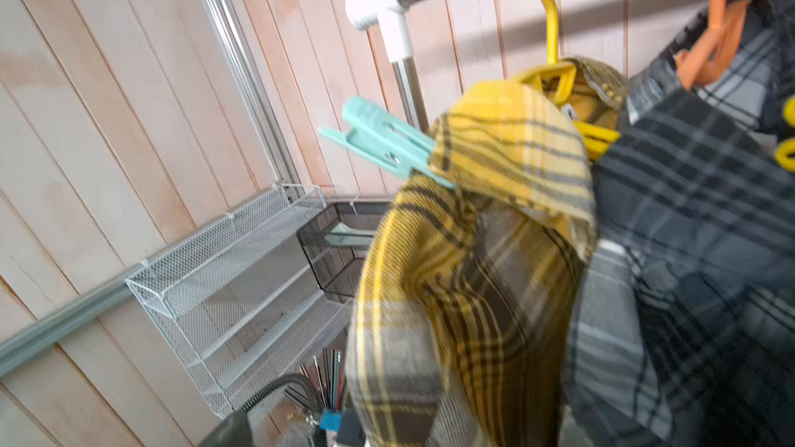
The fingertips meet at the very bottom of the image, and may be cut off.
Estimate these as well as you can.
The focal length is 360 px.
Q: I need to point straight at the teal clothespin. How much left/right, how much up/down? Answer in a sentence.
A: Move 1 centimetre left and 5 centimetres up.
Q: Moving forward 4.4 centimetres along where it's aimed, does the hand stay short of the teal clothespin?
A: Yes.
